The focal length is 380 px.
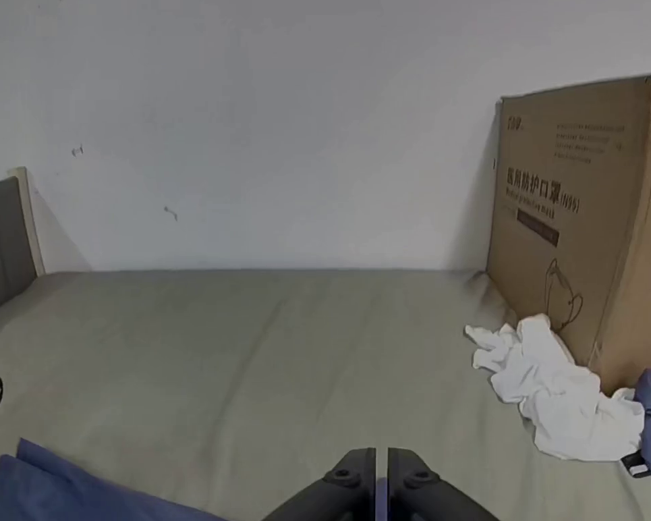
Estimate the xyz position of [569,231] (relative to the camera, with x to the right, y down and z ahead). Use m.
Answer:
(0.411, -0.058, 0.564)

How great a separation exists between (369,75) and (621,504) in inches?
40.40

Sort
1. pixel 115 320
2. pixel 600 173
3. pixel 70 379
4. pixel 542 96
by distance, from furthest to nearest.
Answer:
1. pixel 115 320
2. pixel 542 96
3. pixel 70 379
4. pixel 600 173

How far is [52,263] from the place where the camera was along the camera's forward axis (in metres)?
1.183

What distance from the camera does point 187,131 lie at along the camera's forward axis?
1018 mm

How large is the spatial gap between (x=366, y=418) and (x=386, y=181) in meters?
0.687

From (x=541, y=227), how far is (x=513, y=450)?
1.499ft

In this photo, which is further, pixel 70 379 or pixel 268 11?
pixel 268 11

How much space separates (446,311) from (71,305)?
0.951 m

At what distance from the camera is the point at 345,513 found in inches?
2.85

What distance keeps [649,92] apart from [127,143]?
1.224 metres

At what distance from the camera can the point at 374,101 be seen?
3.121 ft

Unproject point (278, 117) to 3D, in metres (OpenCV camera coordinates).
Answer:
(-0.133, -0.383, 0.987)

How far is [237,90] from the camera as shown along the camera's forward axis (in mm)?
972

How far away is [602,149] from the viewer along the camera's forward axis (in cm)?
45.5

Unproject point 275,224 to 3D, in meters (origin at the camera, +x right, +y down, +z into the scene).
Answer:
(-0.142, -0.102, 1.078)

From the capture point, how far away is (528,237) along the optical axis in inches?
29.37

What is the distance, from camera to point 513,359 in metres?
0.554

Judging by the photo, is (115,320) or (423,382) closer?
(423,382)

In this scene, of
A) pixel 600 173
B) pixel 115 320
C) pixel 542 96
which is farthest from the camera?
pixel 115 320

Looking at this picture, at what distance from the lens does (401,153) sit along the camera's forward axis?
989 mm

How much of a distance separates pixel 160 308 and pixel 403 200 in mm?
681

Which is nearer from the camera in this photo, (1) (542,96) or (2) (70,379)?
(2) (70,379)
